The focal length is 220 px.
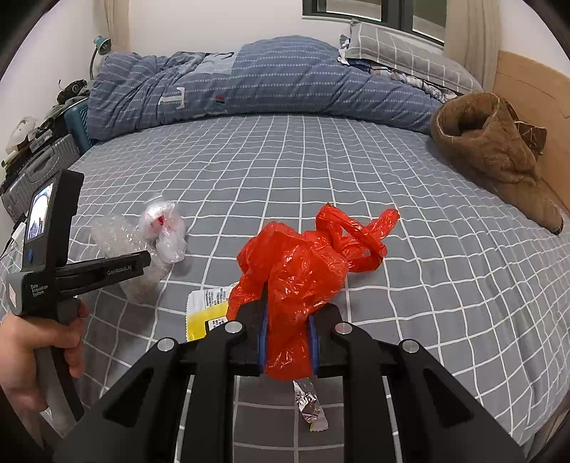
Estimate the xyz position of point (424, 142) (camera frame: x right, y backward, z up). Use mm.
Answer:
(431, -568, 290)

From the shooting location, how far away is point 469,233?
0.871 feet

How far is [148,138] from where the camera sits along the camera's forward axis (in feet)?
1.99

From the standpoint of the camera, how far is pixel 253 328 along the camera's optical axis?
7.9 centimetres

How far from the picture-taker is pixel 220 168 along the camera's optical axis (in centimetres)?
40.3

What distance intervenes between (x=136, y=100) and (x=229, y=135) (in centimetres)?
50.6

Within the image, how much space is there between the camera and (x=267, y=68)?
562 mm

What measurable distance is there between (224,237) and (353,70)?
0.70 m

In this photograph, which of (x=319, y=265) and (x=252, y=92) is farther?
(x=252, y=92)

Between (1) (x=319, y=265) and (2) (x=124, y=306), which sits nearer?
(1) (x=319, y=265)

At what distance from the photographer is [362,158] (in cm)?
44.5

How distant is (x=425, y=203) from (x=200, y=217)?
36.0 cm

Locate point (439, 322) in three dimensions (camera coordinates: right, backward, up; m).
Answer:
(0.155, -0.176, -0.094)

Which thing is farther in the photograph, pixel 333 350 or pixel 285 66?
pixel 285 66

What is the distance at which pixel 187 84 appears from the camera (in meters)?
0.59

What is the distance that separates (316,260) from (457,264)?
248 mm

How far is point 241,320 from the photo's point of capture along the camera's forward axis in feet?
0.27

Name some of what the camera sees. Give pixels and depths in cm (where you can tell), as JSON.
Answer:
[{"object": "brown fleece garment", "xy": [492, 150]}, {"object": "red plastic bag", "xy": [299, 264], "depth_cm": 10.1}, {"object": "bubble wrap", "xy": [114, 232]}, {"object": "foil scrap", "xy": [308, 402], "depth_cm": 13.1}, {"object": "wooden headboard", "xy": [534, 89]}, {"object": "rolled blue duvet", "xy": [271, 82], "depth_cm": 57.9}]
